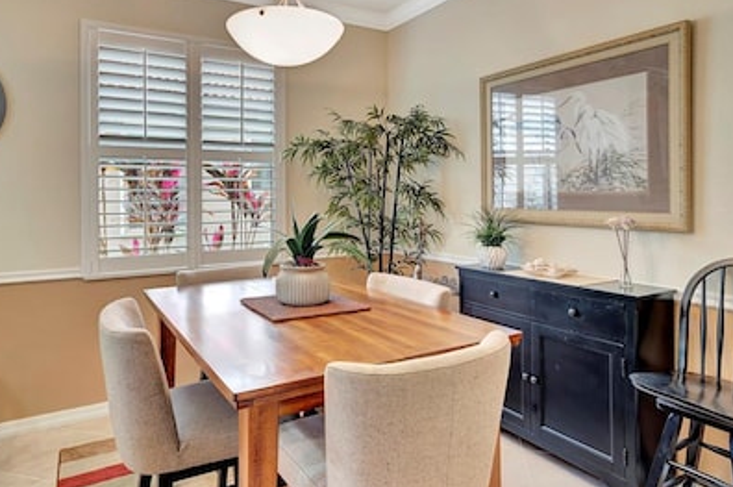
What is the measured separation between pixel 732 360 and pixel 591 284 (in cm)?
56

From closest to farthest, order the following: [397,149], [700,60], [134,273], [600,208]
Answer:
[700,60], [600,208], [134,273], [397,149]

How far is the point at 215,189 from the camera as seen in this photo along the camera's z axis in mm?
3283

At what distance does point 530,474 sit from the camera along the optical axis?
253cm

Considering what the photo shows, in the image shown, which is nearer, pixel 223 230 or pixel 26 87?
pixel 26 87

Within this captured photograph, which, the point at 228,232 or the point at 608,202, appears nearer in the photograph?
the point at 608,202

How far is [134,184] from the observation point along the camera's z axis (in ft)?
9.77

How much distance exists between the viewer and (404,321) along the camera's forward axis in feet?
6.03

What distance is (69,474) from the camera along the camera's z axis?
7.81 feet

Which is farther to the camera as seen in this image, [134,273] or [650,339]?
[134,273]

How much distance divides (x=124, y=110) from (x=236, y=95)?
0.74 m

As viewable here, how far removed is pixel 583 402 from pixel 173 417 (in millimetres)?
1789

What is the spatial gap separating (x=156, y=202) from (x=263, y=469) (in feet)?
7.45

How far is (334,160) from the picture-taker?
3.39m

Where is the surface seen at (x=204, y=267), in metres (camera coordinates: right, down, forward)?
(-1.09, 0.15, 3.26)

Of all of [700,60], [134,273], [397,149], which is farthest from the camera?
[397,149]

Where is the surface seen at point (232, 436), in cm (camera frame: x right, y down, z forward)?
(-42, 59, 159)

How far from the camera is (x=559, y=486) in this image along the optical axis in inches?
96.6

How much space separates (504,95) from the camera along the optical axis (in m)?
3.00

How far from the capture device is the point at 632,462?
2.22 meters

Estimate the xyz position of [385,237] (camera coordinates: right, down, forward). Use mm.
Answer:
(129, -59, 3711)

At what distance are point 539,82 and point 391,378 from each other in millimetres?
2249

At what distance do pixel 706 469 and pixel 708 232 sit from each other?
99 centimetres
